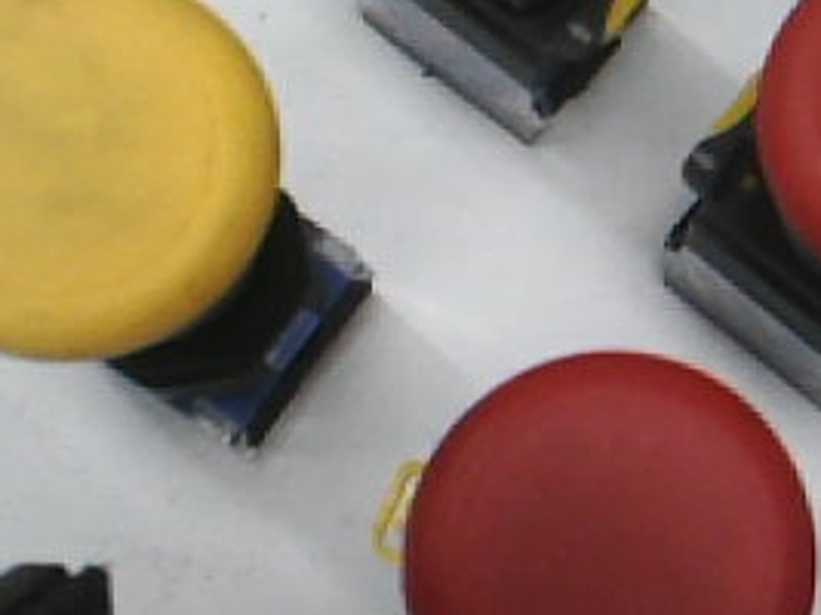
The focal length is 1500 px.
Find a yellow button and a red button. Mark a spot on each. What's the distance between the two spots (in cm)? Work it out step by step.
Yellow button: pixel (72, 142), depth ≈ 14.1 cm
Red button: pixel (610, 527), depth ≈ 13.8 cm
Difference across the image ≈ 6.1 cm
Depth difference = 14.1 - 13.8 = 0.3 cm
Straight-line distance = sqrt(difference across the image^2 + depth difference^2) = sqrt(6.1^2 + 0.3^2) = 6.1 cm
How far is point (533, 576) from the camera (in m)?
0.14
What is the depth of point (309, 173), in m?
0.22
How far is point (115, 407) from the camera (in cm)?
21.1
